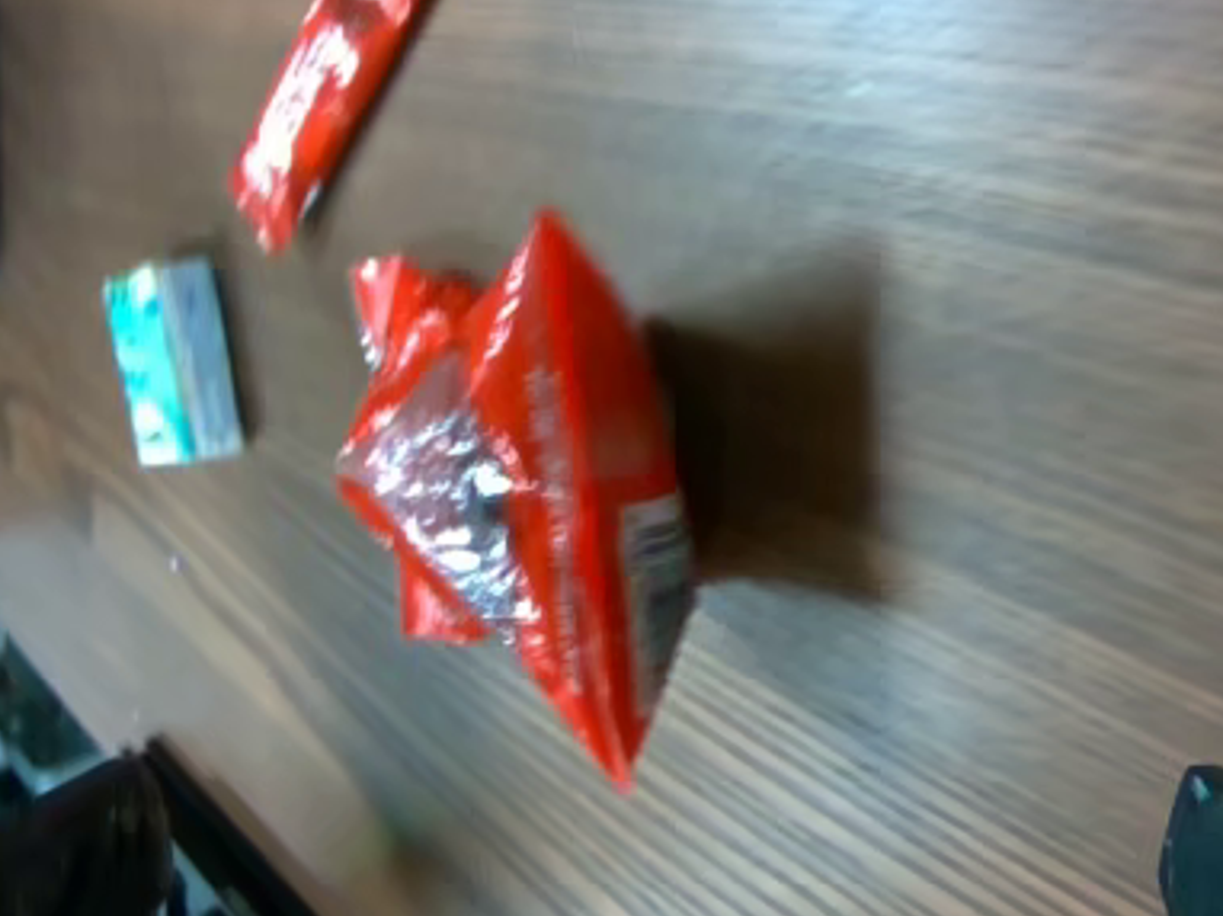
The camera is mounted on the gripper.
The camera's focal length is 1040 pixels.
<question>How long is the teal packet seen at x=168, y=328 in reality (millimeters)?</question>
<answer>73 millimeters</answer>
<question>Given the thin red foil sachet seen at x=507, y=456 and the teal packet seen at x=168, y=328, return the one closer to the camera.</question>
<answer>The thin red foil sachet</answer>
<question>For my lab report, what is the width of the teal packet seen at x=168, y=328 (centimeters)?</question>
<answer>4.4 centimeters</answer>
